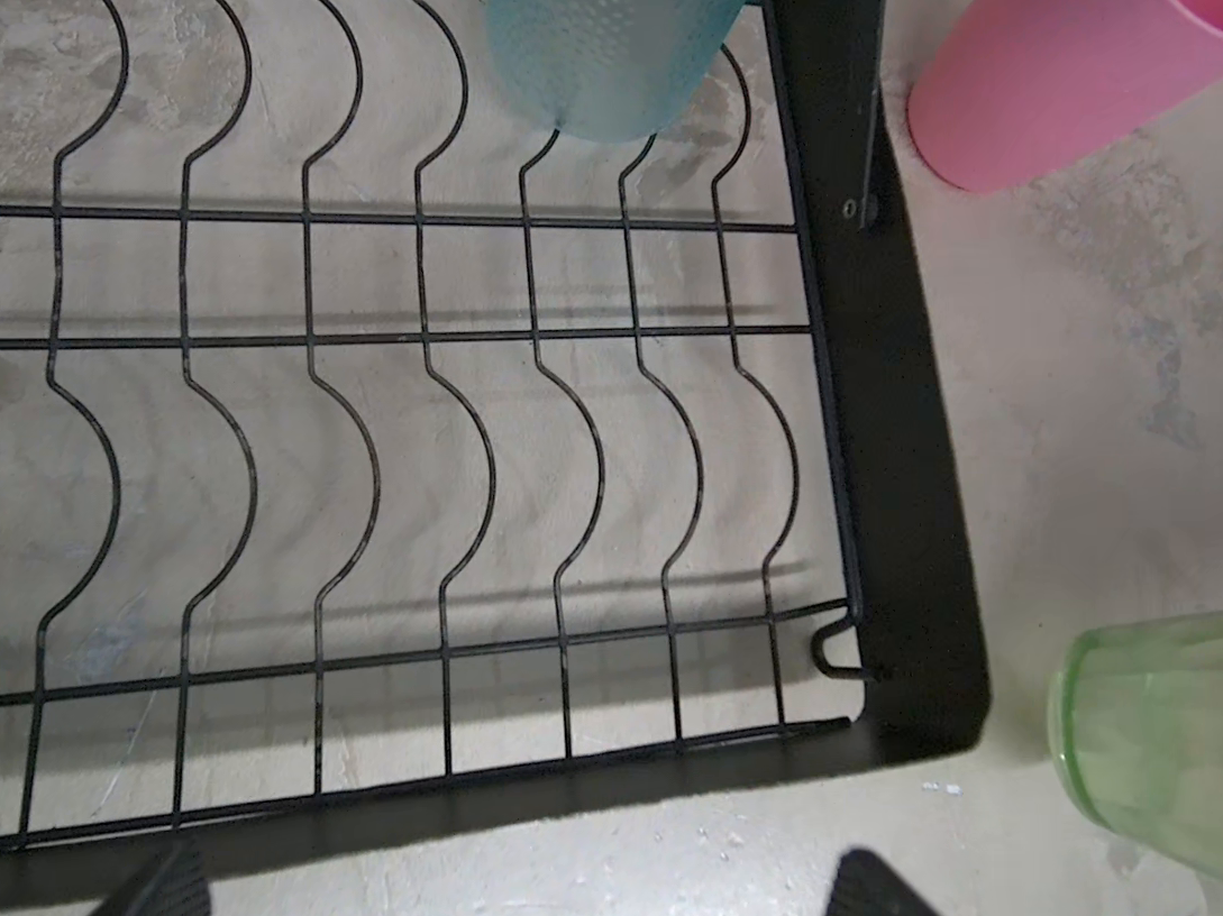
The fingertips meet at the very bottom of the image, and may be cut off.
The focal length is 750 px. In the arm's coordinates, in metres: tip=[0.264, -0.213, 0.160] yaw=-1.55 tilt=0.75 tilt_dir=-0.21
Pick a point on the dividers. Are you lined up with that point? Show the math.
Dividers: at (377, 486)
Where the gripper would land, going straight down: (408, 767)
Error right in the image ≈ -0.013 m
Error up in the image ≈ 0.078 m
Image right, in the arm's axes = (cos(yaw), sin(yaw)) = (cos(-1.55), sin(-1.55)) = (0.021, -1.000)
Image up, in the arm's axes = (-sin(yaw), cos(yaw)) = (1.000, 0.021)
Move = error right × image right + error up × image up = -0.013 × (0.021, -1.000) + 0.078 × (1.000, 0.021) = (0.078, 0.015) m
Goal = tip + move = (0.264, -0.213) + (0.078, 0.015) = (0.342, -0.198) m
Length of the move = √(0.078² + 0.015²) = 0.079 m
Lined up (within 0.02 m)? 0.079 ≥ 0.02, so no
